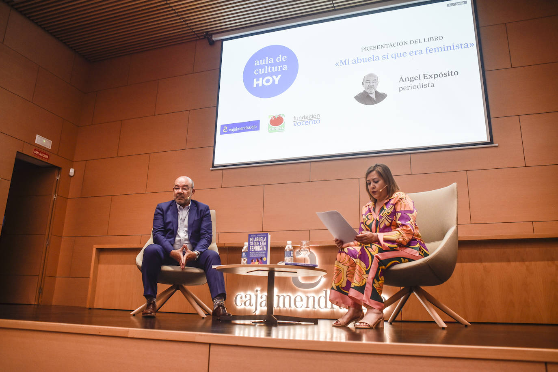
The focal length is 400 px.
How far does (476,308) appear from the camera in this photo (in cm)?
290

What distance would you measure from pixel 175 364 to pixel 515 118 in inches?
146

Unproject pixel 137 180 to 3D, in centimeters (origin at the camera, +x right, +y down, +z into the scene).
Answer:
(-177, -7, 500)

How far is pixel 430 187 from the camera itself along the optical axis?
3.87m

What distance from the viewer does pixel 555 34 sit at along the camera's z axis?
387 cm

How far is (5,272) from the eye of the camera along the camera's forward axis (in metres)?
5.13

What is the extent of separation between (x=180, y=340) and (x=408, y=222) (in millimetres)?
1472

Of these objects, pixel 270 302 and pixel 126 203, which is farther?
pixel 126 203

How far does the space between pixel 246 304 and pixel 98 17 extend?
4.08 meters

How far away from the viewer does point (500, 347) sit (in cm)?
126

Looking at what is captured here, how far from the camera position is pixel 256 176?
4.50m

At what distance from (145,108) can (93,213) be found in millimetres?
1527

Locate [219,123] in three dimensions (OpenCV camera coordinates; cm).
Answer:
(-71, -75, 475)

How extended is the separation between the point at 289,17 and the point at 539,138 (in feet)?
9.99

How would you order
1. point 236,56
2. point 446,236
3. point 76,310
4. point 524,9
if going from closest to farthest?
point 446,236, point 76,310, point 524,9, point 236,56

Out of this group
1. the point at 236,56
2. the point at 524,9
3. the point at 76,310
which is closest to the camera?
the point at 76,310

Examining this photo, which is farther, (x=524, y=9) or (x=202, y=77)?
(x=202, y=77)

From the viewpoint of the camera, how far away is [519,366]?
48.9 inches

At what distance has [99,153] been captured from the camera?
5.34m

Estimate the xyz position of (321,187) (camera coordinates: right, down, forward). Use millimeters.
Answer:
(453, 13, 4207)

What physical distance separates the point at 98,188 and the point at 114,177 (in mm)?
283

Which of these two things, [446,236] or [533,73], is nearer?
[446,236]

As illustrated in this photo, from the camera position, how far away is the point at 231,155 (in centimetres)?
461
